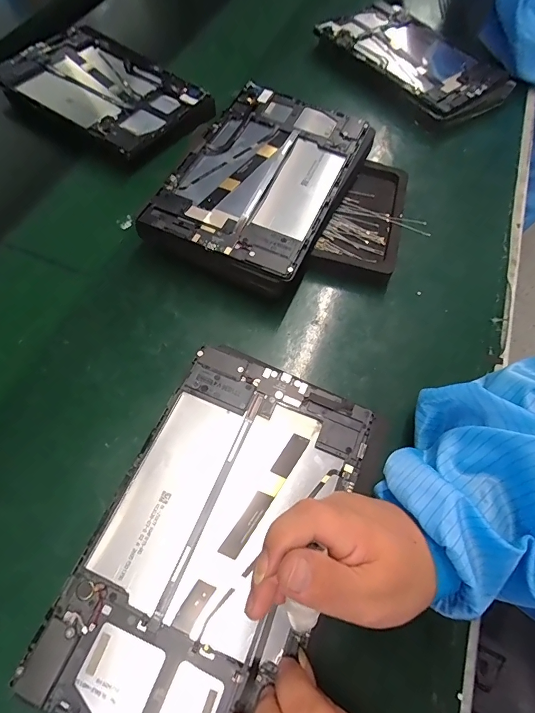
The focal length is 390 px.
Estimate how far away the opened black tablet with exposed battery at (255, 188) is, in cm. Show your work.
Edges: (302, 102), (204, 268)
Actual size ≈ 19.2 cm
Size in the image = √((302 − 204)² + (268 − 102)²) = 193 px
Distance = focal length × actual size ÷ size in the image = 390 × 19.2 ÷ 193 = 38.8 cm
